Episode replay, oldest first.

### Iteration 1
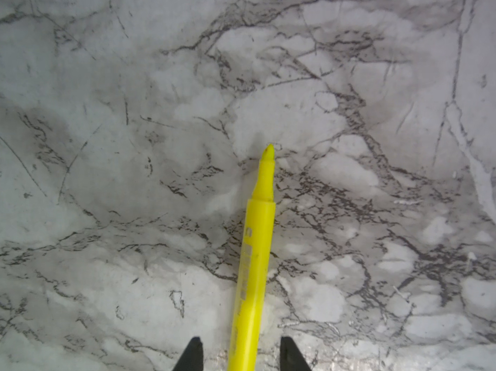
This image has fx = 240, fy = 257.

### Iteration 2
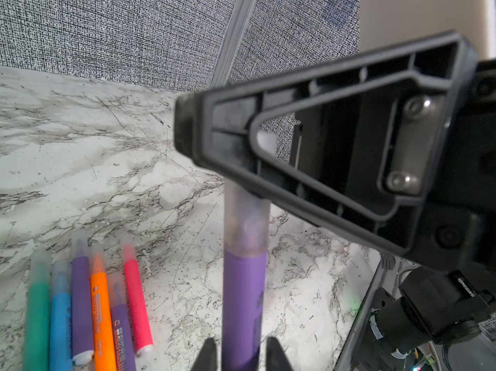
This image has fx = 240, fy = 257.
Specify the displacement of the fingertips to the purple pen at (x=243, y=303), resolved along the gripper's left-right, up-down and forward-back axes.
Right 0.2 cm, up 2.5 cm, back 0.2 cm
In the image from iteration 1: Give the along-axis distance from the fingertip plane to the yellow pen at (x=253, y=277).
3.0 cm
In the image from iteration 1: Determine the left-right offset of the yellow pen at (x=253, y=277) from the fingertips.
Right 0.7 cm
